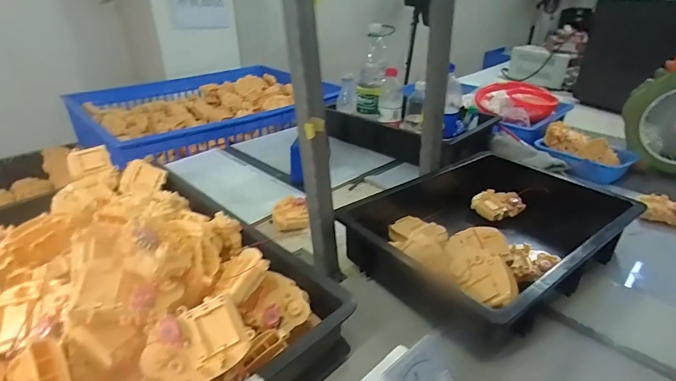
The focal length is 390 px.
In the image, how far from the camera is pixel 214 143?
1.160m

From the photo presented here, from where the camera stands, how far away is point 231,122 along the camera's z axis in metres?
1.160

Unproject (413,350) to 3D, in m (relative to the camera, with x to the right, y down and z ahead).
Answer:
(0.067, 0.142, 0.350)

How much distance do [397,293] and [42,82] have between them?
2235 millimetres

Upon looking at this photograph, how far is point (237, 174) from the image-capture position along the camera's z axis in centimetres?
100.4

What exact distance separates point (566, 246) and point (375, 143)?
1.727ft

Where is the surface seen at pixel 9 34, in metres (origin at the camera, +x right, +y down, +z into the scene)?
(-1.560, -0.743, 1.874)

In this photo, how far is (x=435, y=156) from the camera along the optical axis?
781 millimetres

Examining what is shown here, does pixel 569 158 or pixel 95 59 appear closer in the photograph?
pixel 569 158

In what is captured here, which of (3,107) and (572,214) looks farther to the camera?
(3,107)

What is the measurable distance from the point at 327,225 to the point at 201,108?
108.6 cm

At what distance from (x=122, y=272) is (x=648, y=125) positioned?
4.154 feet

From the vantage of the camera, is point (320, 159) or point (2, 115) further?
point (2, 115)

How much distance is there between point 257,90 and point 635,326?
133.3cm

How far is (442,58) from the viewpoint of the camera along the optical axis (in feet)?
2.289

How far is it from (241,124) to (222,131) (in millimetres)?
63

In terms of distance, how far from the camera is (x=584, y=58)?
1662 mm

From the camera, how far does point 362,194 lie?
91.3 cm

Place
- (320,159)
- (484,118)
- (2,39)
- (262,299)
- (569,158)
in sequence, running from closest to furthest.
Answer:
1. (262,299)
2. (320,159)
3. (569,158)
4. (484,118)
5. (2,39)

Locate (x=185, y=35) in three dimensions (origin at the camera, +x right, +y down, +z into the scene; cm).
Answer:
(-71.2, -72.5, 184.4)

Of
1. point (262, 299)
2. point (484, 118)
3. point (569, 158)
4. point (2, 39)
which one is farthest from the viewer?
point (2, 39)

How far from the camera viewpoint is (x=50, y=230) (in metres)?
0.544

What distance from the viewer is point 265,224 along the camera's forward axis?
0.794 meters
